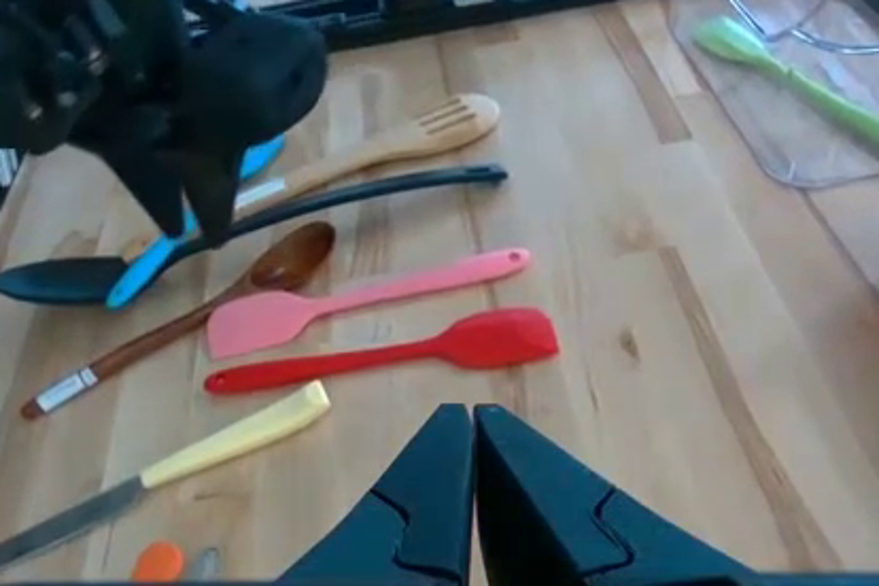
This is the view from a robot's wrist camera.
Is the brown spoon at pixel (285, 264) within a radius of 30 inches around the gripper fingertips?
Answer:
Yes
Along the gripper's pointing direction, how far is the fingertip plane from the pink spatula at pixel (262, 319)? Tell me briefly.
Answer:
The pink spatula at pixel (262, 319) is 12.3 inches ahead.
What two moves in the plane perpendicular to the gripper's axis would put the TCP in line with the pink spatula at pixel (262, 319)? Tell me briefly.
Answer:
You'd move 4.3 inches to the left and 3.7 inches down.
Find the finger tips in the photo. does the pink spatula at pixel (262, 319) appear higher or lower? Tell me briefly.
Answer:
In the photo, the pink spatula at pixel (262, 319) appears higher than the finger tips.
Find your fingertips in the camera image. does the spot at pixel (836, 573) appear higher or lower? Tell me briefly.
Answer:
The spot at pixel (836, 573) is lower in the camera image.
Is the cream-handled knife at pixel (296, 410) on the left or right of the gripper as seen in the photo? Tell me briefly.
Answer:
Left, I think.
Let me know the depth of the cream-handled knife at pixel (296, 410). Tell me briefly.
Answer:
Its depth is about 15.1 inches.
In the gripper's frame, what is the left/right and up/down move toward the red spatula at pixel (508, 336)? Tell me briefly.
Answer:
You'd move 1.6 inches to the right and 3.6 inches down.
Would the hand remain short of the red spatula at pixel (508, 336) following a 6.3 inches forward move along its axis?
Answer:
Yes
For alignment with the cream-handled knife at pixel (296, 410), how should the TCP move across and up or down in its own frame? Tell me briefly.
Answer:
It's 3.1 inches to the left and 4.9 inches down.
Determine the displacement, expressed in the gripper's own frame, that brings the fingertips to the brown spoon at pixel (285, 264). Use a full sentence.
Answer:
It's 3.9 inches to the left, 2.7 inches down and 13.6 inches forward.
